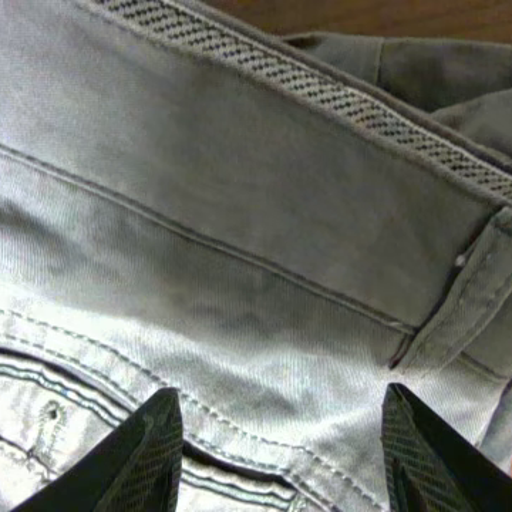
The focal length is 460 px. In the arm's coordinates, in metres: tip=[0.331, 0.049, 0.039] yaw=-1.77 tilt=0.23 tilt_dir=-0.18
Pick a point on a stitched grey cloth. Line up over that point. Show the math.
Stitched grey cloth: at (161, 199)
Where the gripper would land: (279, 338)
Error right in the image ≈ -0.035 m
Error up in the image ≈ 0.042 m
Image right, in the arm's axes = (cos(yaw), sin(yaw)) = (cos(-1.77), sin(-1.77)) = (-0.198, -0.980)
Image up, in the arm's axes = (-sin(yaw), cos(yaw)) = (0.980, -0.198)
Move = error right · image right + error up · image up = -0.035 · (-0.198, -0.980) + 0.042 · (0.980, -0.198) = (0.048, 0.026) m
New position = tip + move = (0.331, 0.049) + (0.048, 0.026) = (0.379, 0.075) m
Length of the move = √(0.048² + 0.026²) = 0.055 m
Lined up before the move (within 0.02 m)? 0.055 ≥ 0.02, so no
